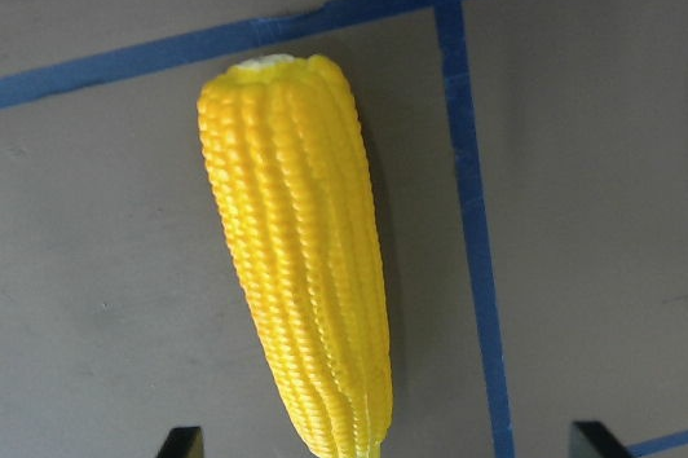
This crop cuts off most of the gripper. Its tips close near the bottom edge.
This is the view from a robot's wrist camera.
Quick one: lateral offset from the jaws to the corn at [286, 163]? Roughly is fine. Answer in a sentence.
Answer:
The lateral shift required before the jaws line up with the corn is 26 millimetres to the left.
How far in the gripper's pointing direction does the corn lie beyond the fingertips? Roughly is fine. Answer in a sentence.
Answer:
The approach depth from the fingertips to the corn is about 22 millimetres.
I'm the arm. In my wrist camera, how far is the corn above or below where I'm pointing? Roughly is fine. Answer in a sentence.
Answer:
In the end effector frame, the vertical misalignment between the approach axis and the corn is 73 millimetres up.
